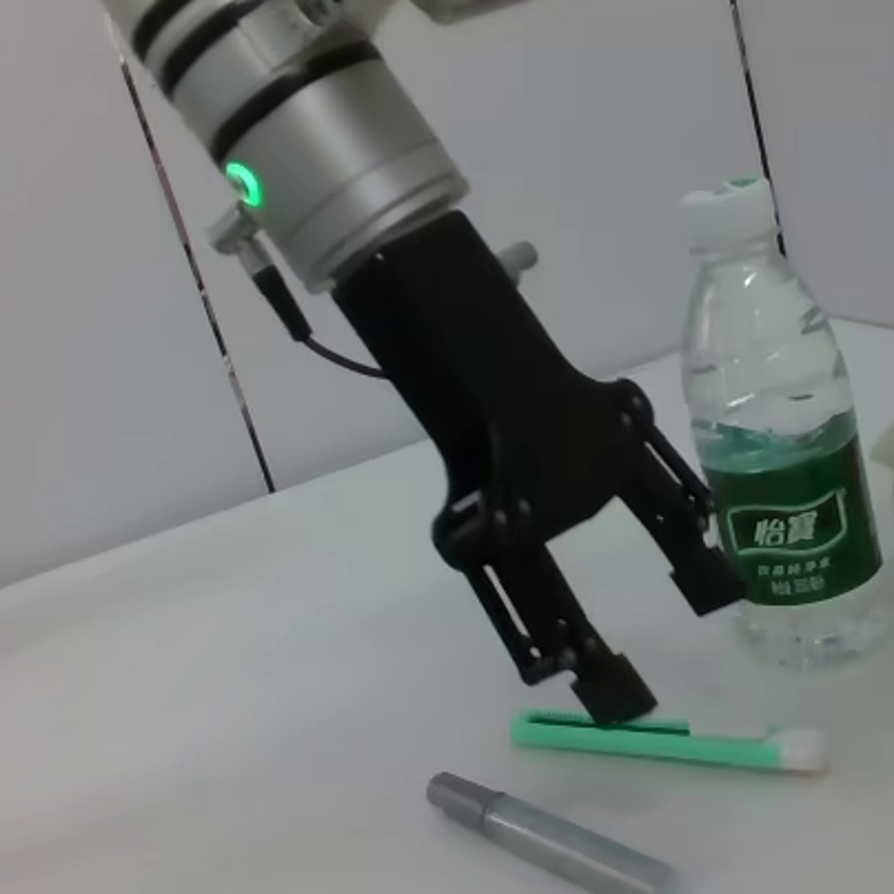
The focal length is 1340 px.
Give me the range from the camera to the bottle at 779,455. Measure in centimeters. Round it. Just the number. 46
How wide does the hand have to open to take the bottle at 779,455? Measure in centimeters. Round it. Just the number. 6
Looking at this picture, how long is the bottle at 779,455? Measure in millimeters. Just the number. 180
